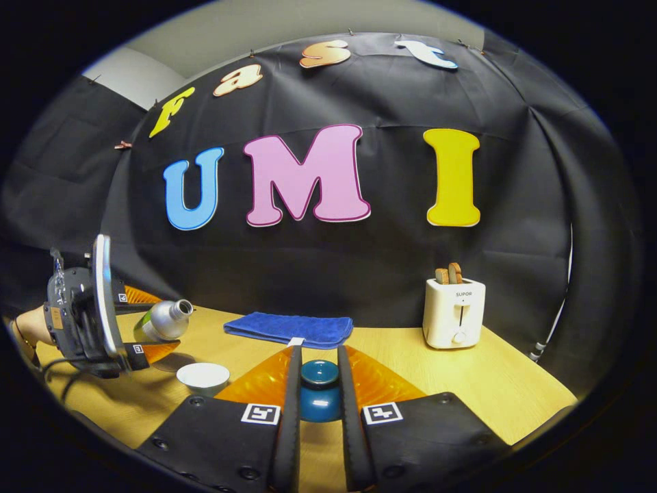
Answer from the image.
In terms of distance from the camera, does the white toaster at x=454, y=311 exceed the folded blue cloth at x=289, y=327? No
At what distance from the camera does the point at x=319, y=387 appear in m? Number only. 0.089
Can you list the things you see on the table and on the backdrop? I see a toaster with bread in it, a folded cloth, a bottle, a small white dish, a teal cup-like object between my gripper fingers, another hand-held gripper, and large letters on the backdrop.
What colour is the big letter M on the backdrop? The big letter M is pink with a darker purplish outline.
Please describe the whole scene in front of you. I'm looking over a wooden table in front of a dark cloth backdrop decorated with colourful letters spelling 'Fast UMI'. A toaster stands on the right, a folded cloth lies towards the back, and a round cup-like object sits between my gripper fingers. On the left, another hand-held gripper is by a bottle, with a small dish nearby.
